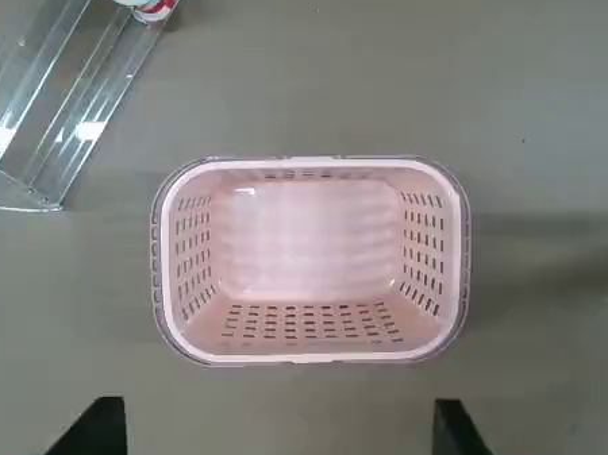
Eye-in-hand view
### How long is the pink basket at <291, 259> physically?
297 millimetres

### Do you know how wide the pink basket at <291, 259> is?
197 millimetres

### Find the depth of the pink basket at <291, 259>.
666 millimetres

